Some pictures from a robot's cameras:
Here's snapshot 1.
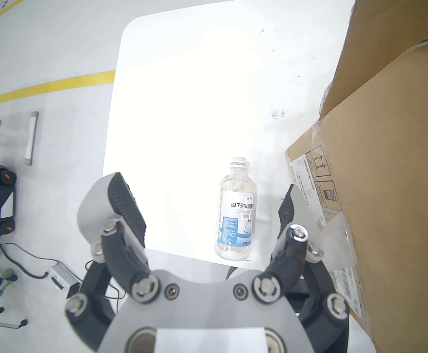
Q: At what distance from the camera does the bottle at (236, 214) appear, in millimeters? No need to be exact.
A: 269 mm
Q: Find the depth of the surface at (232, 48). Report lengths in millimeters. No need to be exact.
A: 352 mm
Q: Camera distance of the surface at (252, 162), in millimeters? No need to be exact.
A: 332 mm
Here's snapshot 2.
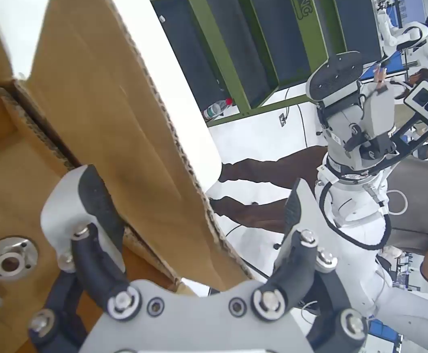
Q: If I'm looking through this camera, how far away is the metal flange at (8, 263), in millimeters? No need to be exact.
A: 203 mm
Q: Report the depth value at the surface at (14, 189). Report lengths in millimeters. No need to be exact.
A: 214 mm
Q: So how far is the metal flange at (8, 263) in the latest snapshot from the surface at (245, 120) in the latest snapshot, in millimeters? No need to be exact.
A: 1568 mm
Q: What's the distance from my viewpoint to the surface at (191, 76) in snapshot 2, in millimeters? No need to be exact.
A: 982 mm
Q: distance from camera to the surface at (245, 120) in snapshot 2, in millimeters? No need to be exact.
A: 1579 mm
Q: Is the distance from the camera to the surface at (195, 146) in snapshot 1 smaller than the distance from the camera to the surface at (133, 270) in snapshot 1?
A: nope
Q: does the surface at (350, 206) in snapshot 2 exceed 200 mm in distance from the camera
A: yep
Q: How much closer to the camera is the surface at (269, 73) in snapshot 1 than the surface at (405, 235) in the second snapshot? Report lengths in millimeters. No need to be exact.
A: 256 mm
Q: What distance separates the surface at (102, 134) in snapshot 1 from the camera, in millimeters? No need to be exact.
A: 1119 mm
